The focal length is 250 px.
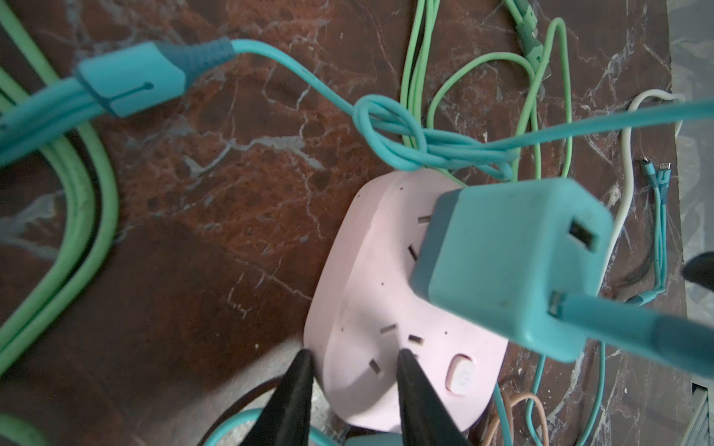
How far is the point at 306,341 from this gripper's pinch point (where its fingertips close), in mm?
20

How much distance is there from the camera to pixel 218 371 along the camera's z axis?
9.7 cm

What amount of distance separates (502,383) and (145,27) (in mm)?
256

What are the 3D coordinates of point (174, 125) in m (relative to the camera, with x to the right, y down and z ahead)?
(-0.064, -0.032, 0.088)

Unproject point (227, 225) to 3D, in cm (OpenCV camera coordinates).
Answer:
(-4.9, 0.1, 9.7)

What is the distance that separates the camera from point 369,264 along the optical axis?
9.1cm

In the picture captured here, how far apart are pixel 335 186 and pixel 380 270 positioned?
0.143 ft

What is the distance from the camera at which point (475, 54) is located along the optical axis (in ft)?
0.499

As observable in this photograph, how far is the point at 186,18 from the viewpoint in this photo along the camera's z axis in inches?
3.49

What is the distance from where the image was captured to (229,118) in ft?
0.313

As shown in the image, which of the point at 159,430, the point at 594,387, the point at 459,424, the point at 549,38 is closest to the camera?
the point at 159,430

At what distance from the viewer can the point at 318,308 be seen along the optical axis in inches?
3.89

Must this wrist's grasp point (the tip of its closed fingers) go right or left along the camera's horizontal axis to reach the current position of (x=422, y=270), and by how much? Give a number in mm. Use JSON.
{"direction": "right", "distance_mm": 25}

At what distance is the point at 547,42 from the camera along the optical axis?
152 mm

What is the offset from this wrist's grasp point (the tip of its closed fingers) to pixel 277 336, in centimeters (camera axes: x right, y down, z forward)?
(-3.2, -0.5, 1.2)

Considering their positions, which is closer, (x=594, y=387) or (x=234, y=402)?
(x=234, y=402)

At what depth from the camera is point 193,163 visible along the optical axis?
91 millimetres

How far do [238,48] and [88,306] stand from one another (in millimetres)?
93

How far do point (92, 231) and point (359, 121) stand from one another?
91mm

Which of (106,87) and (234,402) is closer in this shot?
(106,87)

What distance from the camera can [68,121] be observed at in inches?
2.78

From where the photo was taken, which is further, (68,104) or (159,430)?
(159,430)

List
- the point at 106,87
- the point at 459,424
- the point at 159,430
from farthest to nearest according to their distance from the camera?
the point at 459,424 > the point at 159,430 > the point at 106,87

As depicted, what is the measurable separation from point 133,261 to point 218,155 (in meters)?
0.044

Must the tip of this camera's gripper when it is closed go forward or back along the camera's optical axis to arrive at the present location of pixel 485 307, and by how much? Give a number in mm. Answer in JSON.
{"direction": "back", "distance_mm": 29}

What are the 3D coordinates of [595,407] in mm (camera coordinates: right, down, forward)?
(223, 162, 232)

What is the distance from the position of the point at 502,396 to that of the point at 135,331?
207 mm
